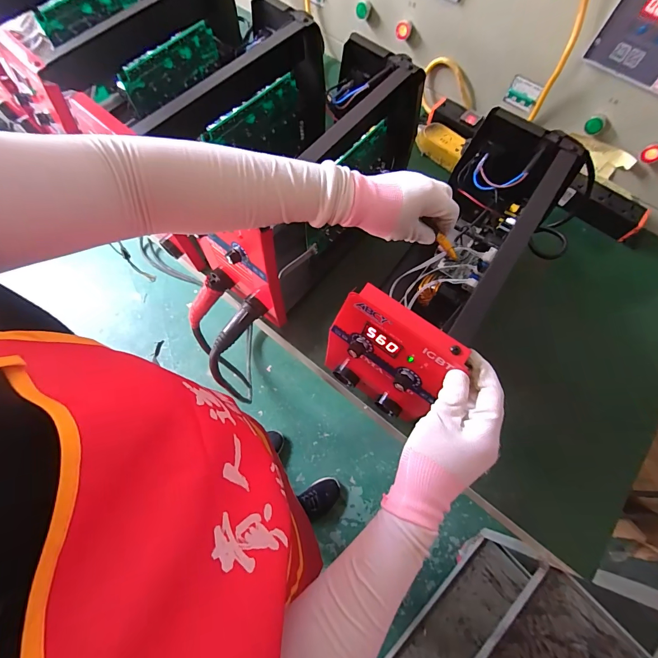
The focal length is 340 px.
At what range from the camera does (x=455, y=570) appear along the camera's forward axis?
103.4 centimetres

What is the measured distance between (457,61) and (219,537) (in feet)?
2.821

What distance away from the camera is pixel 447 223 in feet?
1.266

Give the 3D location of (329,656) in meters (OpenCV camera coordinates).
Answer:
(0.000, 0.230, 0.237)

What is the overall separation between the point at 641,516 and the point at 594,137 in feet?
3.098

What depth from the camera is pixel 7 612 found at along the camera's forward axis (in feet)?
0.418

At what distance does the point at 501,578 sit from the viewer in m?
1.022

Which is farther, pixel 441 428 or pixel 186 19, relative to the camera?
pixel 186 19

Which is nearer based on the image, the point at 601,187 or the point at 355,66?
the point at 355,66

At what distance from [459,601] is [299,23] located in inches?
55.72

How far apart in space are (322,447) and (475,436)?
41.61 inches

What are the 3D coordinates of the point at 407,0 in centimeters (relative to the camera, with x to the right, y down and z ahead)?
(15.1, -63.1, 65.0)

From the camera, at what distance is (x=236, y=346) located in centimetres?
132.9

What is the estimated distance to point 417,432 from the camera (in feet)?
0.987

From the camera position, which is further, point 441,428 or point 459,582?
point 459,582

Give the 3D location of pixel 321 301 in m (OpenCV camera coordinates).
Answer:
(-0.013, -0.046, 0.576)

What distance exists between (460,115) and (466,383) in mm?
635

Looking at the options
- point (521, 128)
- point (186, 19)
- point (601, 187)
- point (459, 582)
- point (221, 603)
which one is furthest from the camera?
point (459, 582)

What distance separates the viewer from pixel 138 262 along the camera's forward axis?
152.9cm

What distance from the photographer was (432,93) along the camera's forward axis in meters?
0.719

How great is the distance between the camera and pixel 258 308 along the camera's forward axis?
0.503m

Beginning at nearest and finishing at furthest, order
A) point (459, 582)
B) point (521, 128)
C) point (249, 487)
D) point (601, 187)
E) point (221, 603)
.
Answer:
point (221, 603) < point (249, 487) < point (521, 128) < point (601, 187) < point (459, 582)

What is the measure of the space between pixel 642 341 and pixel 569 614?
614 mm
